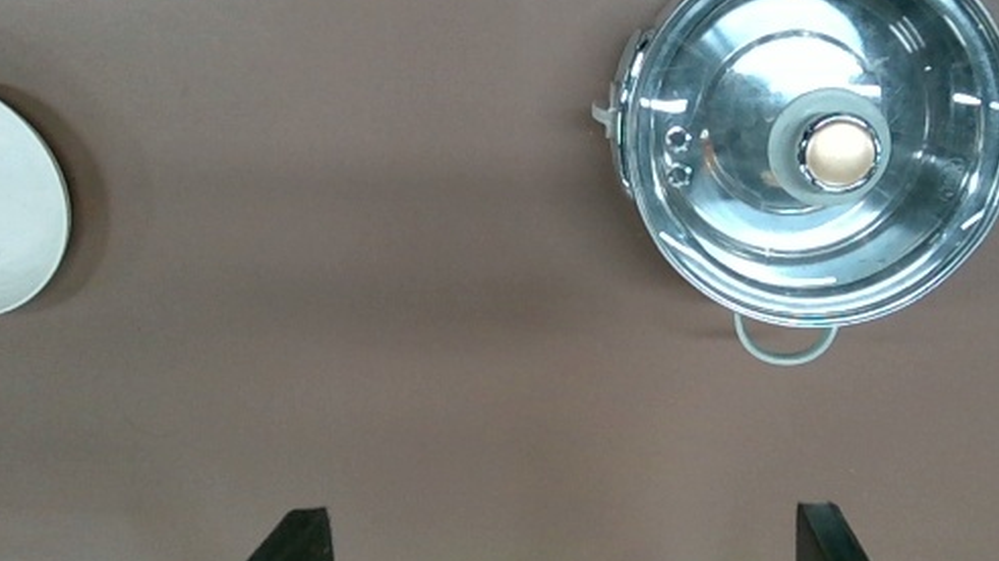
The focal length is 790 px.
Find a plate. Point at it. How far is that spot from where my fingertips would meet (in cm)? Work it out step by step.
Where the fingertips would meet: pixel (565, 519), depth ≈ 16.4 cm
Plate: pixel (13, 188), depth ≈ 64.5 cm
Forward = object depth - fingertip depth = 64.5 - 16.4 = 48.1 cm
Right of the fingertips ≈ -48.9 cm
Down from the fingertips ≈ -9.7 cm
Distance = √(forward² + right² + down²) = √(48.1² + (-48.9)² + (-9.7)²) = 69.3 cm
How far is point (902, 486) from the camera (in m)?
0.673
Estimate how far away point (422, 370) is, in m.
0.671
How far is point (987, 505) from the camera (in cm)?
67.3
